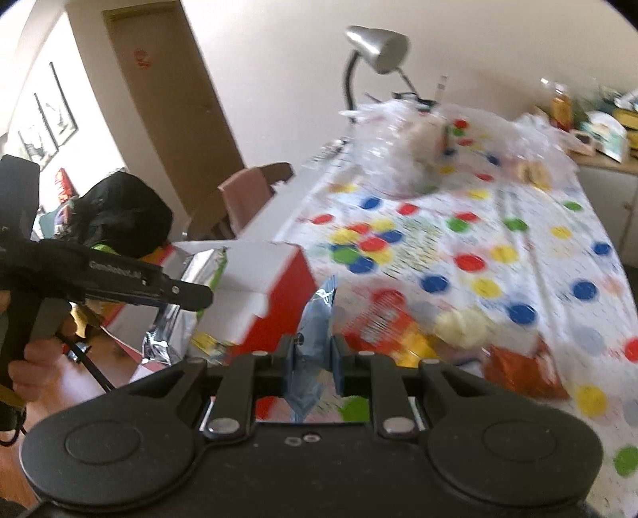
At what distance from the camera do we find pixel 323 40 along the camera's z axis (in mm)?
813

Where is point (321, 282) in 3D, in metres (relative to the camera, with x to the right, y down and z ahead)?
(0.013, 0.019, 0.473)

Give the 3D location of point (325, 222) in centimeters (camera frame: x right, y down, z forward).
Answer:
(2.6, -9.9, 60.5)

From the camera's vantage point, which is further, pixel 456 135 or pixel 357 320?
pixel 456 135

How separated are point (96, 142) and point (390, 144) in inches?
83.15

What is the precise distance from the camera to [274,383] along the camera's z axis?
9.2 cm

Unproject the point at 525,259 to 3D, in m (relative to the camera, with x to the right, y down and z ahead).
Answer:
(0.329, -0.018, 0.376)

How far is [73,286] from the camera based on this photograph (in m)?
0.147

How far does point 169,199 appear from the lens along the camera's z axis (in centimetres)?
203.8

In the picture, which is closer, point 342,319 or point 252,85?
point 342,319

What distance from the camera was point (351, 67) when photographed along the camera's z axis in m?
0.732

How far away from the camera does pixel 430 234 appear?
1.594 ft

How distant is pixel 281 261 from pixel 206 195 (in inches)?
88.58

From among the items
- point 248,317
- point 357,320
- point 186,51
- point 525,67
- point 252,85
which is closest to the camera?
point 357,320

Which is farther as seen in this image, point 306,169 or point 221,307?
point 306,169

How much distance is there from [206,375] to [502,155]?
720 millimetres

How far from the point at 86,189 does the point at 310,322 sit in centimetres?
285.5

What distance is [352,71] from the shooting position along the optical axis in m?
0.745

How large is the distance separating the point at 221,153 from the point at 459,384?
2.813 meters

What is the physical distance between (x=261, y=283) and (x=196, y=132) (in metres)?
2.290

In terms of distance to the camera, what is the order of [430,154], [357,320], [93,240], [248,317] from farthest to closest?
[93,240], [430,154], [248,317], [357,320]

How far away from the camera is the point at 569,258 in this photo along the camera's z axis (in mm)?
344

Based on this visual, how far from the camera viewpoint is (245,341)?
289 mm
